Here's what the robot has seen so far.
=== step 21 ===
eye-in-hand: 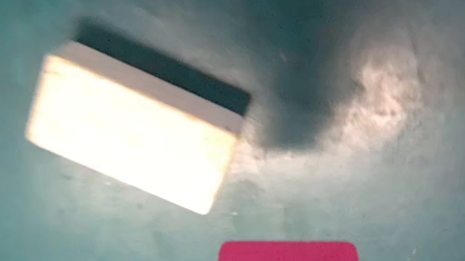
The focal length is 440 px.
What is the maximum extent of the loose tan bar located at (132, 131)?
about 6.0 centimeters
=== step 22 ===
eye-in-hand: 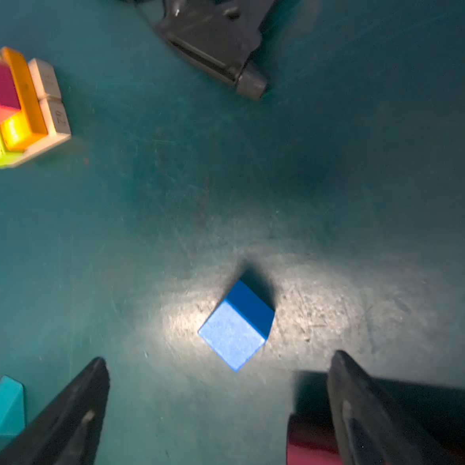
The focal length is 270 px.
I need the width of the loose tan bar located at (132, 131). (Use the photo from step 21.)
about 3.2 centimeters
